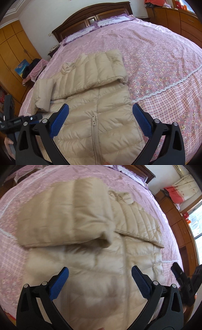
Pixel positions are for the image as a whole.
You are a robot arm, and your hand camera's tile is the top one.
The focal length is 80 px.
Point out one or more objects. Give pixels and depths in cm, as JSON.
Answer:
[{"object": "dark headboard", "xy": [91, 19], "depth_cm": 130.7}, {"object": "folded sleeve", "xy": [98, 68], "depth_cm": 25.0}, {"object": "shorter sleeve", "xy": [43, 94], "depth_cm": 23.7}, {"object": "bed", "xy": [151, 51], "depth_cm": 26.6}, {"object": "jacket", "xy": [113, 127], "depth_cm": 13.3}]

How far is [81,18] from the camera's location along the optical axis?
128.9cm

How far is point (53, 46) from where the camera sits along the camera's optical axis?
5.479ft

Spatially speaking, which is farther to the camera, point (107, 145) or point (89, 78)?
point (89, 78)

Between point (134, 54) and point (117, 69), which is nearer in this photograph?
point (117, 69)

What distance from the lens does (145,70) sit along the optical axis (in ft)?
0.70

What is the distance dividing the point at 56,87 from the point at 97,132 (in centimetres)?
27.4

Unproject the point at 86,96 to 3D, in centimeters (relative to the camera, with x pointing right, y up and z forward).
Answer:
(-4.0, -3.8, 21.4)

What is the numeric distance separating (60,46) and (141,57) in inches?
57.74

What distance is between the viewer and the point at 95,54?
0.34m

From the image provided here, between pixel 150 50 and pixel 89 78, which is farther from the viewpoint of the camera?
pixel 150 50

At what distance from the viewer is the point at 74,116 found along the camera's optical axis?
185 millimetres

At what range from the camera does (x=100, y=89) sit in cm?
20.8

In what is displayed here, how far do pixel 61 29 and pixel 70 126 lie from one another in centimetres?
209.4

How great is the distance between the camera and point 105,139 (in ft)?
0.40

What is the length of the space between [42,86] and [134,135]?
0.34 metres

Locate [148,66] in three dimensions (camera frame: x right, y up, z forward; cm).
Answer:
(16.1, 5.6, 22.0)

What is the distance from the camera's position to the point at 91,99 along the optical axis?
7.96 inches
